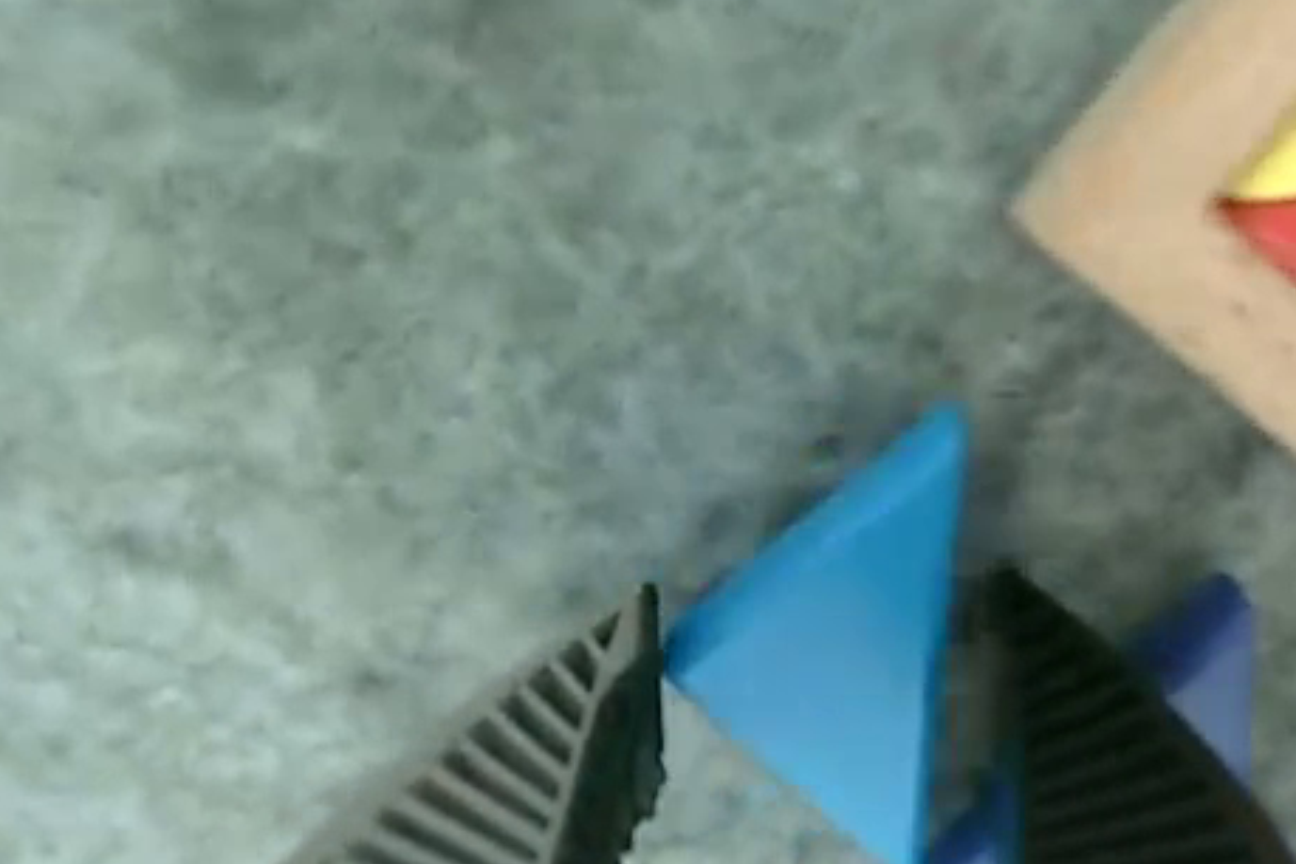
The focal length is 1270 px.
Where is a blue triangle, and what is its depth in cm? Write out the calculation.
Position in the image: (808, 653)
Endpoints: (685, 614), (943, 642)
Span in the image = sqrt((943 - 685)**2 + (642 - 614)**2) = 260 px
Actual span ~ 2.3 cm
Distance = focal length * actual span / span in the image = 1270 * 2.3 / 260 = 11.2 cm
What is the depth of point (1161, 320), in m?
0.096
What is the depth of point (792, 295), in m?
0.104
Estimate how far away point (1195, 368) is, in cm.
9.8
